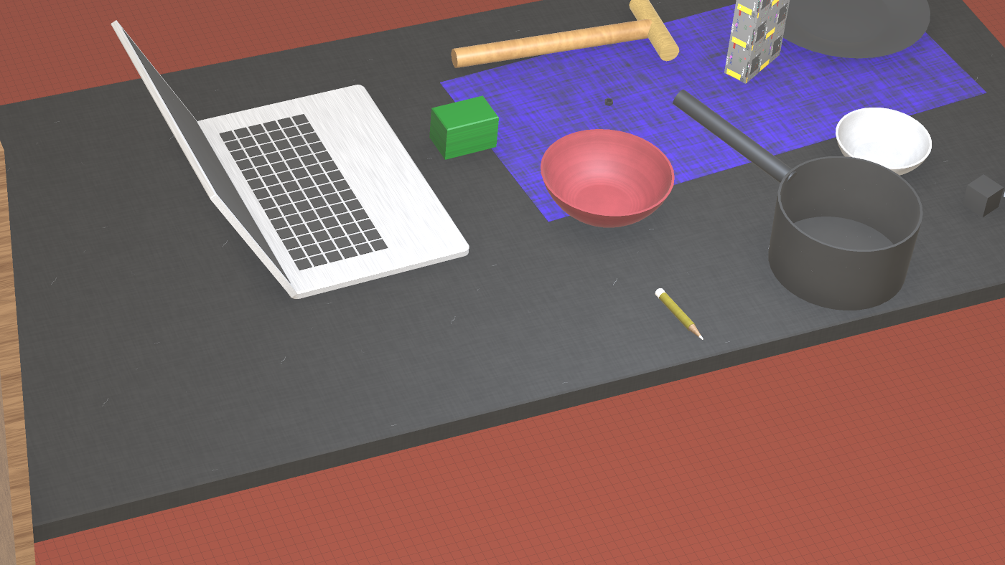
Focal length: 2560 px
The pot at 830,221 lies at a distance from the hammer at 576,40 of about 1.4 ft.
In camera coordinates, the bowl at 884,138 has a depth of 10.5 ft.
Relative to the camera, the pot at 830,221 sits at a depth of 10.2 ft.
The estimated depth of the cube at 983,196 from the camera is 10.2 ft.
